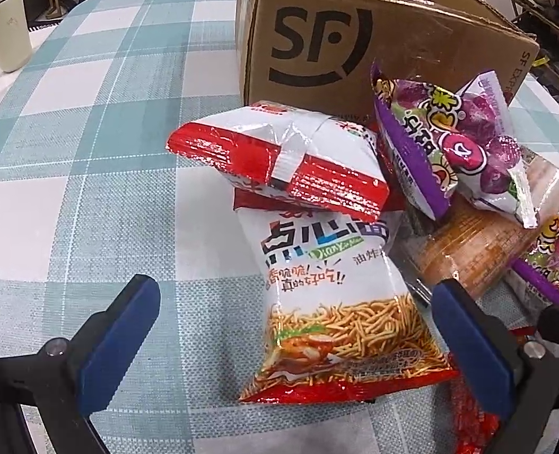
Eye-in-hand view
Tell me the distance between the camera and the purple candy bag seen at 443,149.
1. 130 millimetres
2. 59 millimetres

1

whether the orange bread pack seen at 469,255 is farther from the viewer than the open SF cardboard box seen at 384,37
1. No
2. Yes

1

is the spot at 188,172 closer than 500 millimetres to the camera
1. No
2. Yes

2

Tell me how far it is between the red-and-white bag seen at 284,165 and the open SF cardboard box seen at 384,37.
1. 110 millimetres
2. 62 millimetres

1

Please estimate how far the purple candy bag seen at 443,149 lies from the orange bread pack seen at 469,255.
1. 104 millimetres
2. 52 millimetres

2

Q: distance between the spot at 188,172 and the white noodle-snack bag seen at 337,303?
1. 278 millimetres
2. 137 millimetres
3. 566 millimetres
4. 1152 millimetres

2

Which of the two, the spot at 252,450 or the spot at 202,318, is further from the camera?
1. the spot at 202,318
2. the spot at 252,450

1

